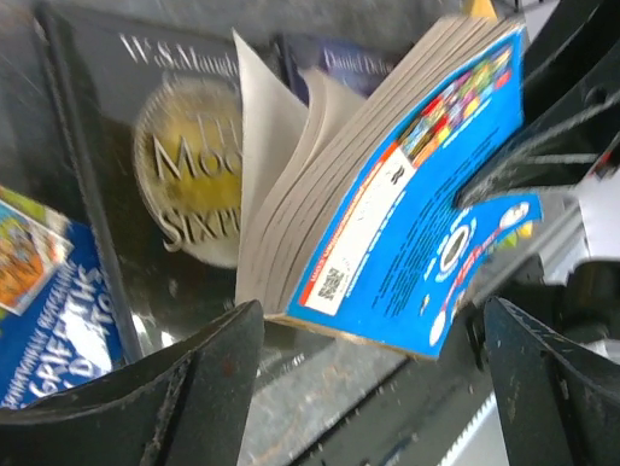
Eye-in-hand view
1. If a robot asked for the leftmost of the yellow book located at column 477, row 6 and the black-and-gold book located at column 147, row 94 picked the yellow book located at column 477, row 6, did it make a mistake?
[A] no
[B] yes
[B] yes
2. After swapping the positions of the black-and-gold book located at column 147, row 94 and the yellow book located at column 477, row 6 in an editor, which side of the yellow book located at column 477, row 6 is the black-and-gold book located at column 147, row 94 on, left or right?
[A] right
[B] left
[A] right
